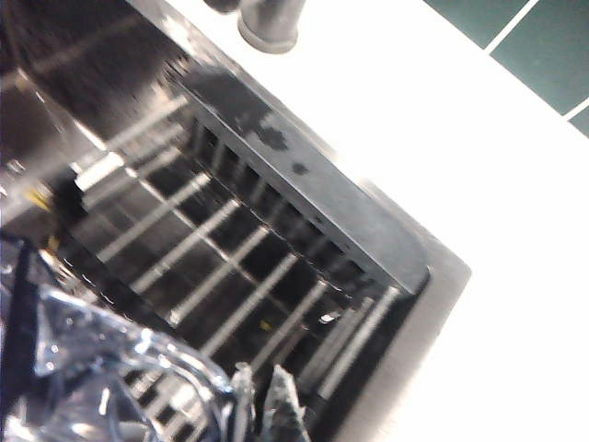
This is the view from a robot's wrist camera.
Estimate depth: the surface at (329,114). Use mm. Roughly 317 millimetres
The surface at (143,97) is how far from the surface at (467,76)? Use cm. Roughly 26.4 centimetres
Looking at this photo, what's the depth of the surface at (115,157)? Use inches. Roughly 10.5 inches
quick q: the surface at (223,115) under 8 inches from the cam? Nope
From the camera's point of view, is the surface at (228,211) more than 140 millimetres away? Yep
